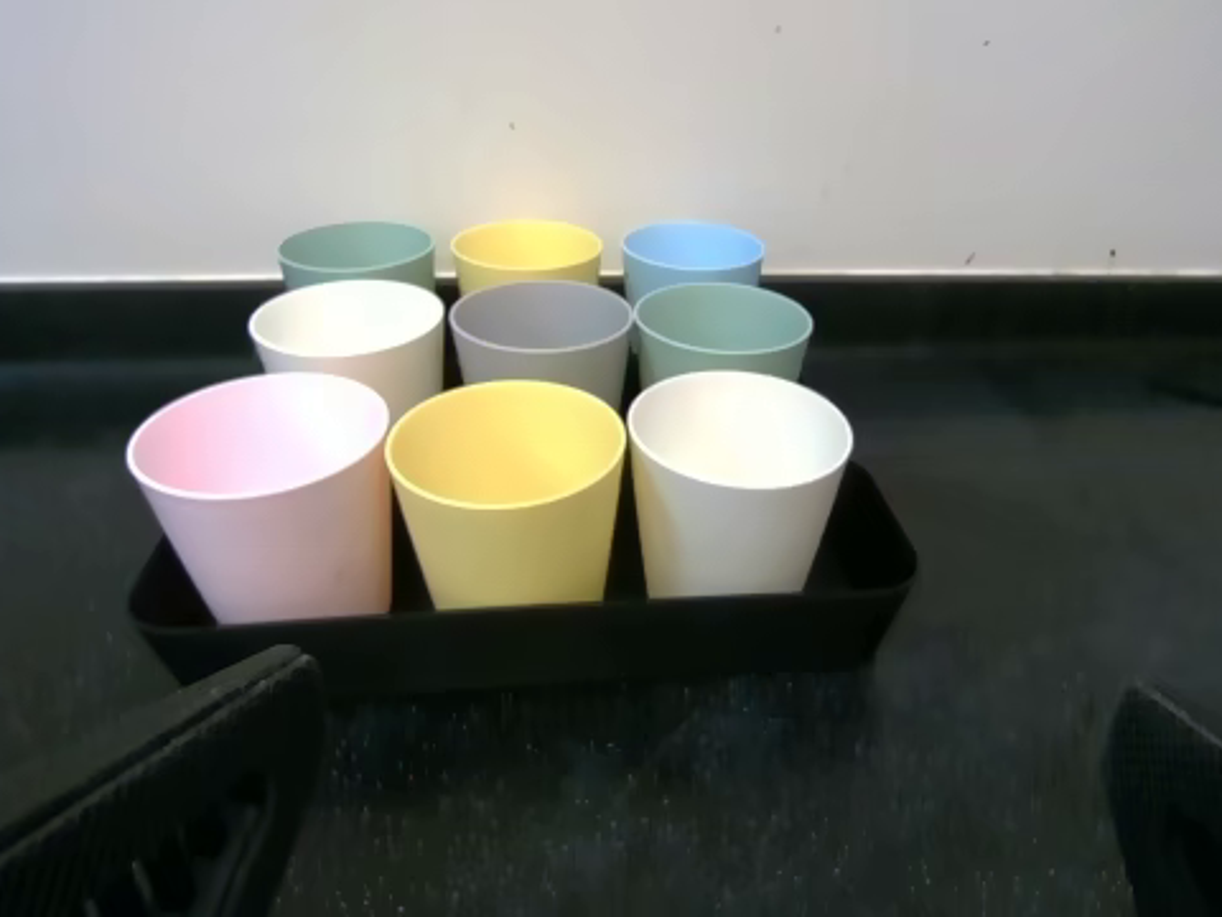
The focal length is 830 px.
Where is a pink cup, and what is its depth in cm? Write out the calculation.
Position in the image: (258, 462)
Edges: (254, 377), (270, 619)
Apparent span = √((270 − 254)² + (619 − 377)²) = 243 px
Physical span ≈ 8.1 cm
Depth = focal length × physical span ÷ apparent span = 830 × 8.1 ÷ 243 = 27.7 cm
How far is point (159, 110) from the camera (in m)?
0.417
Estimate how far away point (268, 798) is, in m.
0.094
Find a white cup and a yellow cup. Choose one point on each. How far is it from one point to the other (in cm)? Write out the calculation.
White cup: at (744, 441), depth ≈ 30.9 cm
Yellow cup: at (505, 449), depth ≈ 29.4 cm
Difference in the image plane ≈ 8.6 cm
Depth difference = 30.9 − 29.4 = 1.5 cm
Distance = √(difference in the image plane² + depth difference²) = √(8.6² + 1.5²) = 8.7 cm
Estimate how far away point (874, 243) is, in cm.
50.2
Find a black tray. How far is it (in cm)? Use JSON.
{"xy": [416, 650], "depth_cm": 26.2}
